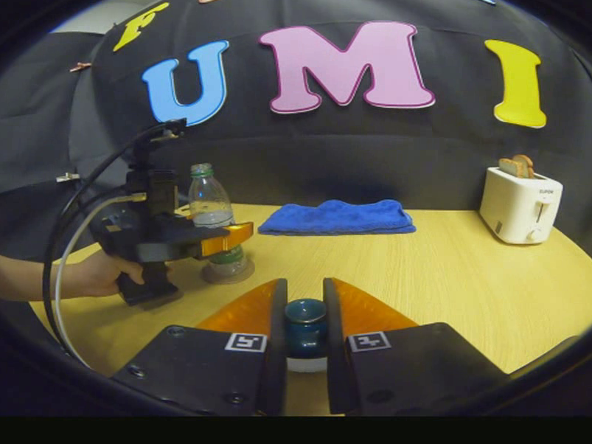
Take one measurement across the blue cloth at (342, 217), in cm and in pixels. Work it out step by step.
Real size: about 35.1 cm
Edges: (269, 217), (410, 217)
Size in the image = 410 - 269 = 141 px
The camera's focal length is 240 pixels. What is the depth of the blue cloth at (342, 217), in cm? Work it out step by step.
Depth = focal length * real size / size in the image = 240 * 35.1 / 141 = 59.7 cm
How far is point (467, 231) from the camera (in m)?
0.45
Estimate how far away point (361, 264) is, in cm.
40.2
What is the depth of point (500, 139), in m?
0.42
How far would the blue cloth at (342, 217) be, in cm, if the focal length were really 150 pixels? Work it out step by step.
Depth = focal length * real size / size in the image = 150 * 35.1 / 141 = 37.3 cm
